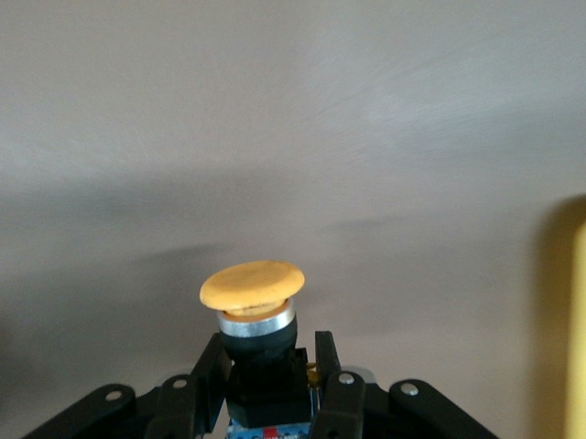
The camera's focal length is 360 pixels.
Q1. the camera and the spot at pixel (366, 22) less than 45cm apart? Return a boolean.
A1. true

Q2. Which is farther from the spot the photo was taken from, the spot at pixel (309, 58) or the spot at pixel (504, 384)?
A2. the spot at pixel (504, 384)

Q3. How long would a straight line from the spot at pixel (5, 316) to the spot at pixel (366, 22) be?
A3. 29.6cm

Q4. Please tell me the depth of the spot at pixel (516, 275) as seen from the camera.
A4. 23.7cm

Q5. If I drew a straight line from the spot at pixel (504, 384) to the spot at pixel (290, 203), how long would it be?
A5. 20.0cm

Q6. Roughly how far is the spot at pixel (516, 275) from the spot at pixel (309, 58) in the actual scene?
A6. 19.6cm

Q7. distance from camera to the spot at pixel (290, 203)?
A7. 22.5cm

